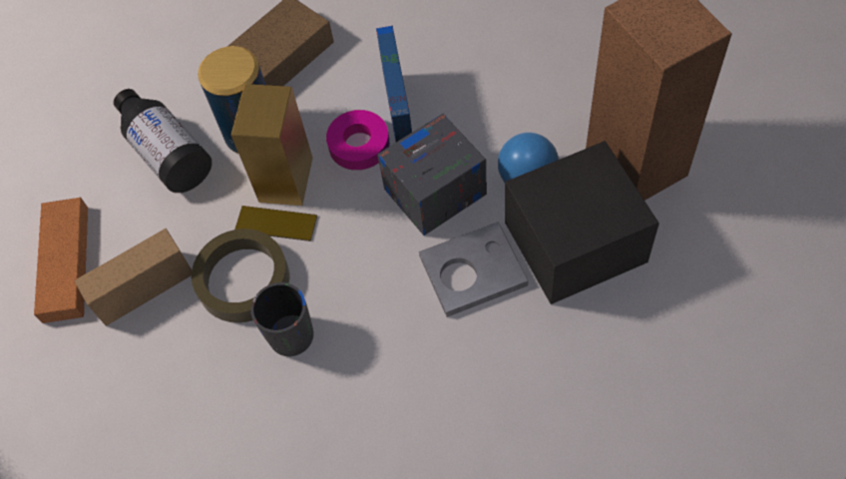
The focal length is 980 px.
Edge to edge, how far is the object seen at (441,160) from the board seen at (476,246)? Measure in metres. 0.021
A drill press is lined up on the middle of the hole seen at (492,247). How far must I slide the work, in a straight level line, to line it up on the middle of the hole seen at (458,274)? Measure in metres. 0.048
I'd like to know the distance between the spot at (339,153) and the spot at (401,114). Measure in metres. 0.104
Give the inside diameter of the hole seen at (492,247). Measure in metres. 0.015
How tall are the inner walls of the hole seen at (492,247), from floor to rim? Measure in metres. 0.003
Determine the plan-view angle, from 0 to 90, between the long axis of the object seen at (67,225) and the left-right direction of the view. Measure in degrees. 82
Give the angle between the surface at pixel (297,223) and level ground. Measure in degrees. 0
